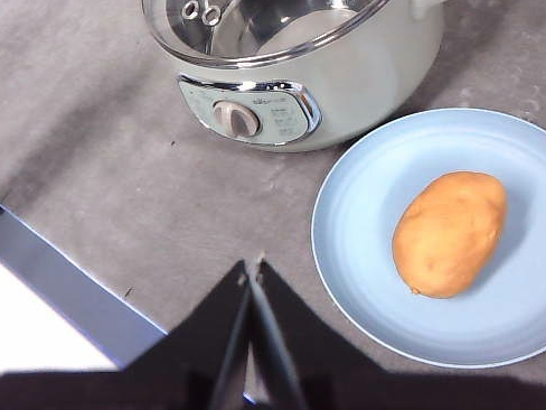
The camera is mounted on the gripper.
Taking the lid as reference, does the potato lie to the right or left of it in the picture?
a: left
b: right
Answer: b
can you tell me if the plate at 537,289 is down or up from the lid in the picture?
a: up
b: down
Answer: b
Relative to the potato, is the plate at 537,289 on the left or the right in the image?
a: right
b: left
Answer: a
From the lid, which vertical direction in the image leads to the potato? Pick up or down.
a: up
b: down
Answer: b
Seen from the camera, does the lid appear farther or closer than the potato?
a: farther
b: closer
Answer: a
